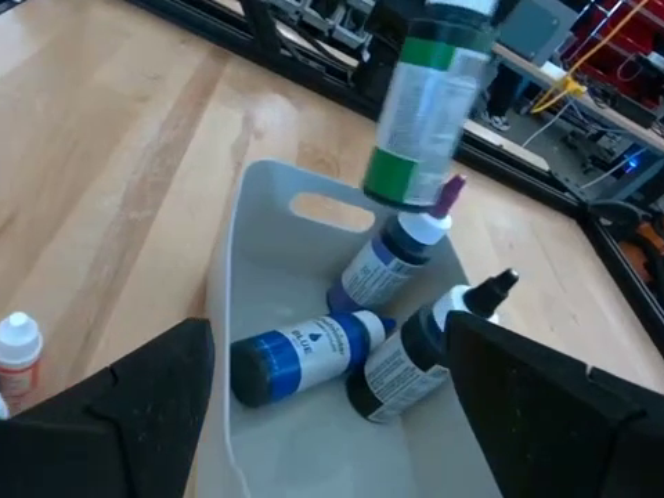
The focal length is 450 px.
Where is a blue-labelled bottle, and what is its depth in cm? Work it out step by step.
Position in the image: (300, 354)
Edges: (302, 323), (321, 382)
Size in the image = √((321 - 302)² + (382 - 323)²) = 62 px
Actual size ≈ 3.3 cm
Distance = focal length × actual size / size in the image = 450 × 3.3 / 62 = 24.0 cm
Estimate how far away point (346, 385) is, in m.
0.269
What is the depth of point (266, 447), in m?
0.224
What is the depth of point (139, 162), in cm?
32.5
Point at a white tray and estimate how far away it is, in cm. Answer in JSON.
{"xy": [293, 448], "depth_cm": 22.9}
